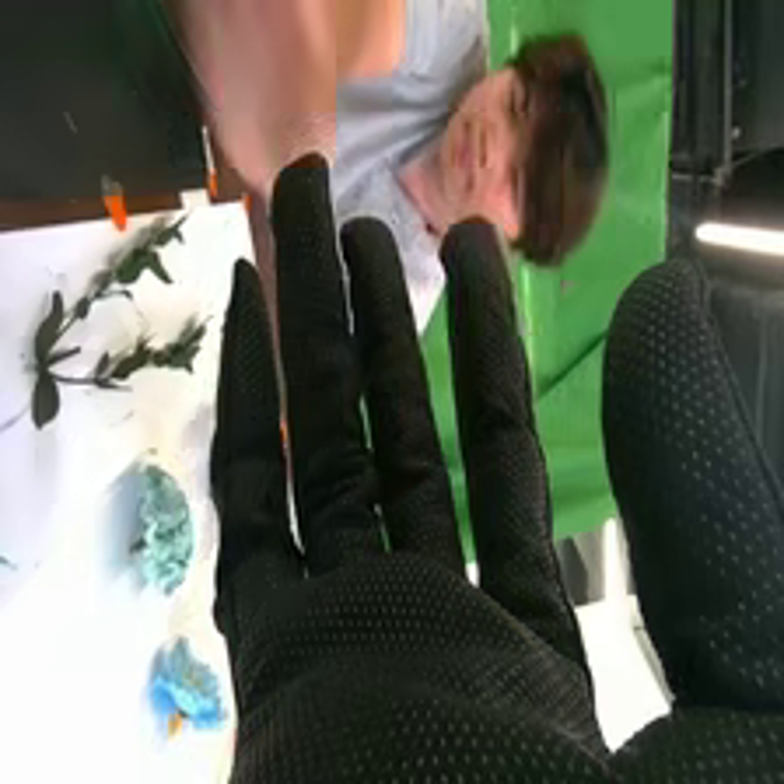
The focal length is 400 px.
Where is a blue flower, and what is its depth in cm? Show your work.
Pixel: (166, 551)
Opposite edges: (141, 530), (190, 530)
Span in pixels = 190 - 141 = 49 px
Physical span ~ 2.8 cm
Depth = focal length * physical span / span in pixels = 400 * 2.8 / 49 = 22.9 cm
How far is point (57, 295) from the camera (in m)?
0.200
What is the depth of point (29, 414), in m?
0.181
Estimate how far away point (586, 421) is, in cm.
174.7
